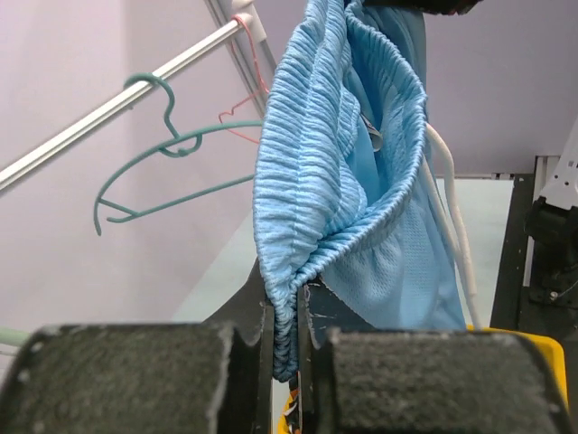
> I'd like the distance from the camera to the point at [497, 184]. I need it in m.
0.828m
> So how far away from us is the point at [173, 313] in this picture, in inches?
36.3in
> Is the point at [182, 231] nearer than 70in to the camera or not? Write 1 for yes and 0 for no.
1
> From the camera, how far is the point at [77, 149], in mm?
699mm
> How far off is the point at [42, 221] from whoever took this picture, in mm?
660mm
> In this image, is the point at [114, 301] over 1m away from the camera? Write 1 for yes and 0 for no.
0
